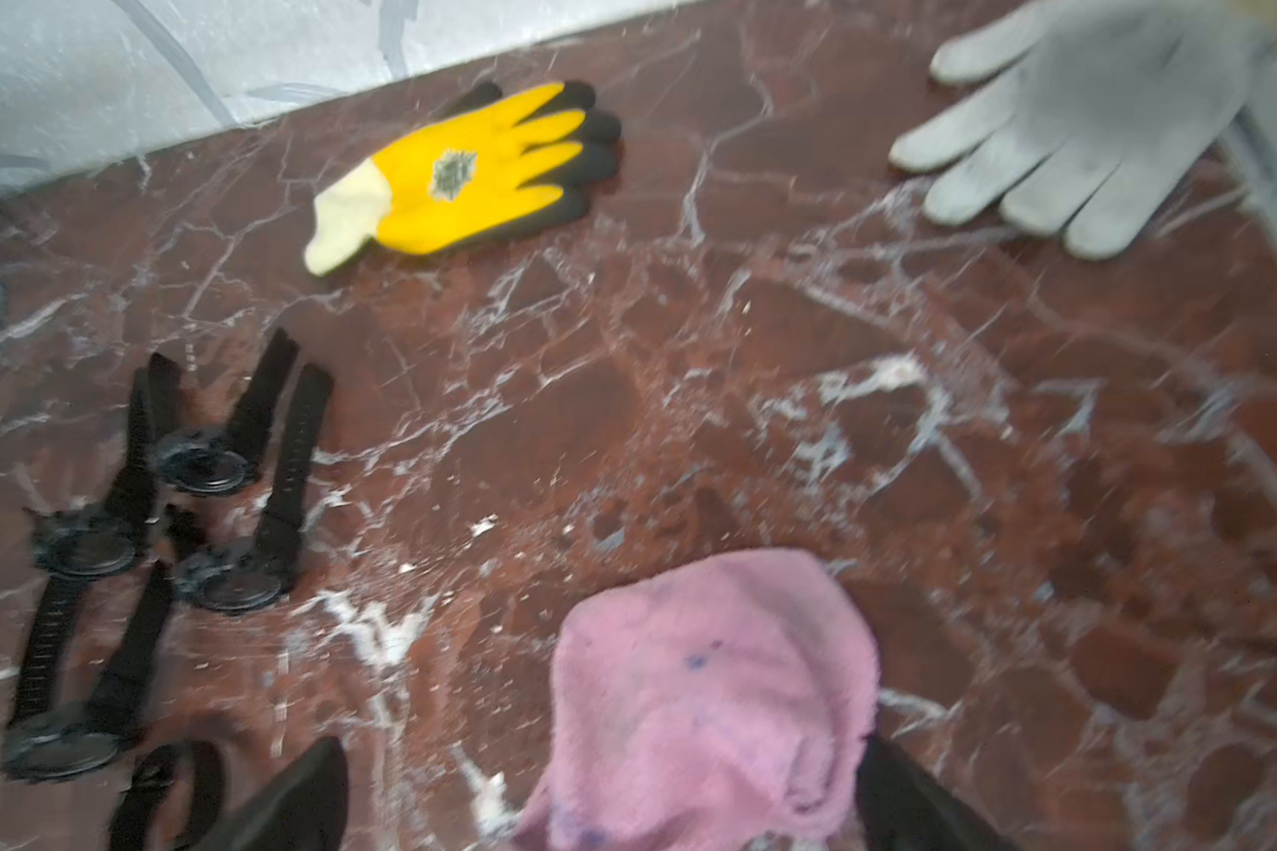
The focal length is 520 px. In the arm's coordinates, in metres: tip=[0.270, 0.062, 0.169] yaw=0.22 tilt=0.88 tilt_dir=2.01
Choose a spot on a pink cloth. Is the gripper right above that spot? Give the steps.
Pink cloth: at (715, 668)
Going straight down, the gripper lands at: (677, 725)
Gap right in the image ≈ 0.016 m
Gap up in the image ≈ 0.020 m
Image right, in the arm's axes = (cos(yaw), sin(yaw)) = (cos(0.22), sin(0.22)) = (0.976, 0.218)
Image up, in the arm's axes = (-sin(yaw), cos(yaw)) = (-0.218, 0.976)
Move = gap right × image right + gap up × image up = 0.016 × (0.976, 0.218) + 0.020 × (-0.218, 0.976) = (0.011, 0.023) m
Goal = tip + move = (0.270, 0.062) + (0.011, 0.023) = (0.281, 0.085) m
Length of the move = √(0.011² + 0.023²) = 0.025 m
Lined up (within 0.02 m)? 0.025 ≥ 0.02, so no
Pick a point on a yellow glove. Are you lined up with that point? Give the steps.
Yellow glove: at (483, 175)
Going straight down, the gripper lands at: (677, 725)
Gap right in the image ≈ -0.122 m
Gap up in the image ≈ 0.321 m
Image right, in the arm's axes = (cos(yaw), sin(yaw)) = (cos(0.22), sin(0.22)) = (0.976, 0.218)
Image up, in the arm's axes = (-sin(yaw), cos(yaw)) = (-0.218, 0.976)
Move = gap right × image right + gap up × image up = -0.122 × (0.976, 0.218) + 0.321 × (-0.218, 0.976) = (-0.189, 0.287) m
Goal = tip + move = (0.270, 0.062) + (-0.189, 0.287) = (0.081, 0.349) m
Length of the move = √((-0.189)² + 0.287²) = 0.344 m
Lined up (within 0.02 m)? 0.344 ≥ 0.02, so no
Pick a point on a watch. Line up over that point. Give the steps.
Watch: at (205, 459)
Going straight down, the gripper lands at: (677, 725)
Gap right in the image ≈ -0.288 m
Gap up in the image ≈ 0.133 m
Image right, in the arm's axes = (cos(yaw), sin(yaw)) = (cos(0.22), sin(0.22)) = (0.976, 0.218)
Image up, in the arm's axes = (-sin(yaw), cos(yaw)) = (-0.218, 0.976)
Move = gap right × image right + gap up × image up = -0.288 × (0.976, 0.218) + 0.133 × (-0.218, 0.976) = (-0.310, 0.067) m
Goal = tip + move = (0.270, 0.062) + (-0.310, 0.067) = (-0.040, 0.129) m
Length of the move = √((-0.310)² + 0.067²) = 0.317 m
Lined up already (within 0.02 m)? 0.317 ≥ 0.02, so no
